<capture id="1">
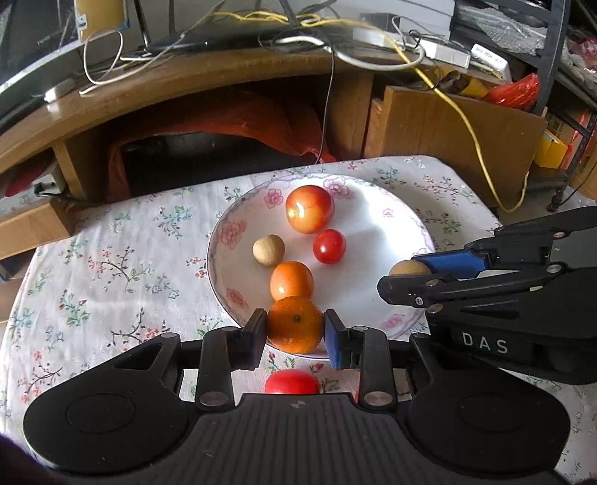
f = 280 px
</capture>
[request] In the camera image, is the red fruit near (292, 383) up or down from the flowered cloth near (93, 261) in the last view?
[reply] down
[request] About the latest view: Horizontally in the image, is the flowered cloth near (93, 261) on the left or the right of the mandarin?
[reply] left
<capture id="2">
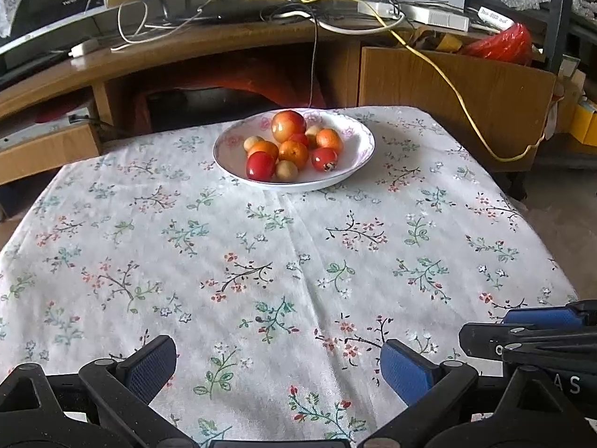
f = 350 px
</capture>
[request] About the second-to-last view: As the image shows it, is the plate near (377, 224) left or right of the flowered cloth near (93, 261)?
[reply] right
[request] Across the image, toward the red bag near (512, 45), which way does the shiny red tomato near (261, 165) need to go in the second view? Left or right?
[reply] right
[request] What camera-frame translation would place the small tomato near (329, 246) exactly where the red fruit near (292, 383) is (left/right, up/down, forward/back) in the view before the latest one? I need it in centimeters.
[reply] 2.8 left, then 8.1 down, then 6.4 back
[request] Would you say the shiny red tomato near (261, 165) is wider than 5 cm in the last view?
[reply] no
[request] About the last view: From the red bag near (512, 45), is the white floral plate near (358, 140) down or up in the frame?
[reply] down
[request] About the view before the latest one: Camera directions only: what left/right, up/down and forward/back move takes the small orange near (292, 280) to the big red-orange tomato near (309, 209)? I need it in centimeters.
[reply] 1.4 right, then 5.4 up, then 3.8 forward
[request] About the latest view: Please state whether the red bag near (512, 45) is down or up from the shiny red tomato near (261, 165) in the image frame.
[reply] up
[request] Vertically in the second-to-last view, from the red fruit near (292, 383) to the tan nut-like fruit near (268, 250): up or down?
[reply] up
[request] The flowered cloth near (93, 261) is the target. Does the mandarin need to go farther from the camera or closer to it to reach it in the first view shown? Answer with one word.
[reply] farther
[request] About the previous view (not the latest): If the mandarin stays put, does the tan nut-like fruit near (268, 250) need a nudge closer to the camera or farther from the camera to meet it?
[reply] closer
